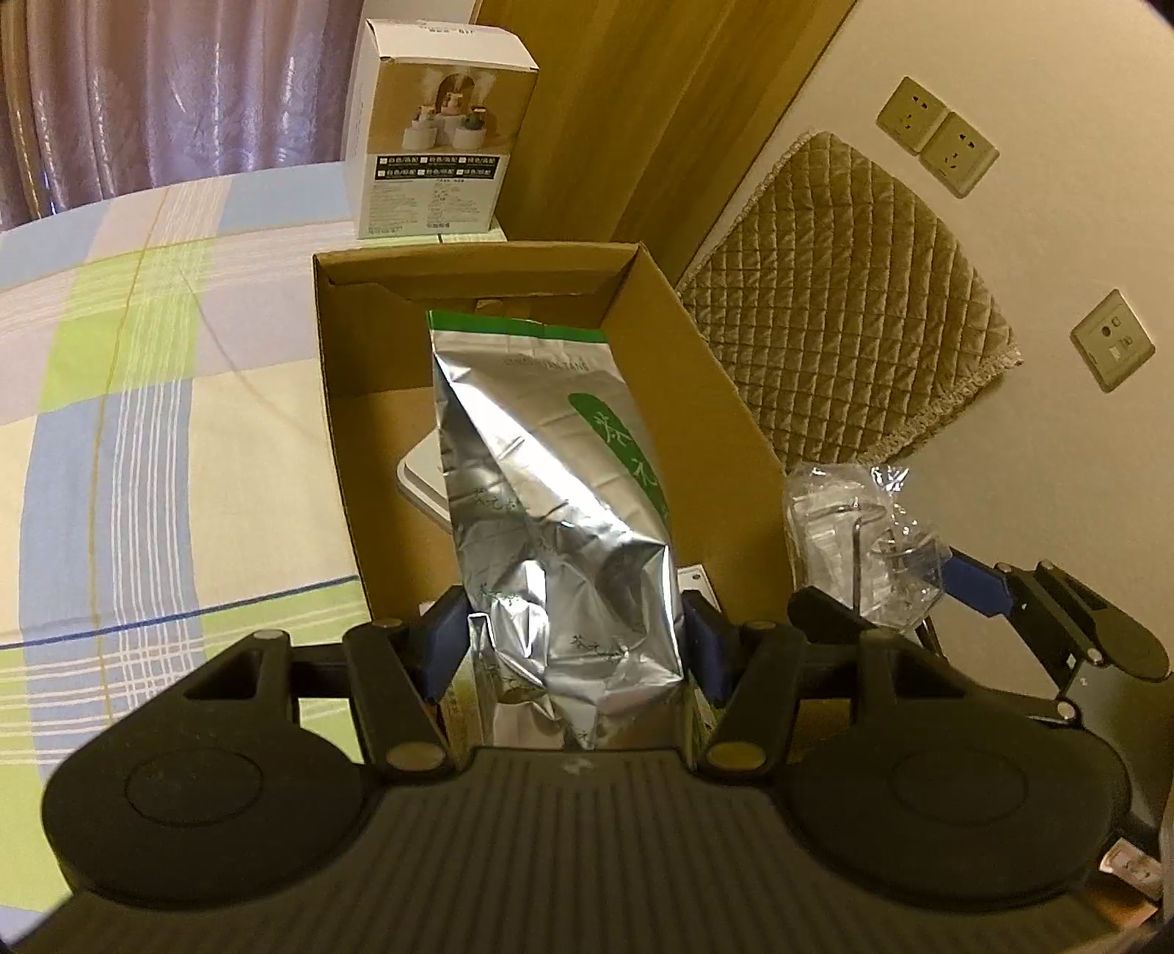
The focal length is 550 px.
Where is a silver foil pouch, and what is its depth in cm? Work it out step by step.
Pixel: (556, 498)
Opposite edges: (454, 539), (667, 515)
Span in pixels = √((667 - 454)² + (539 - 515)²) = 214 px
True span ≈ 5.6 cm
Distance from the camera = focal length · true span / span in pixels = 550 · 5.6 / 214 = 14.4 cm
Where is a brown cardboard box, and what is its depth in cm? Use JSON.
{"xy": [719, 472], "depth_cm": 32.5}
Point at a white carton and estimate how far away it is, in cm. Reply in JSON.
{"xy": [438, 94], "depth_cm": 35.0}
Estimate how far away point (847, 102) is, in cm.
58.4
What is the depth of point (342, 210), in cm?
46.4
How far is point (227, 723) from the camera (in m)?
0.06
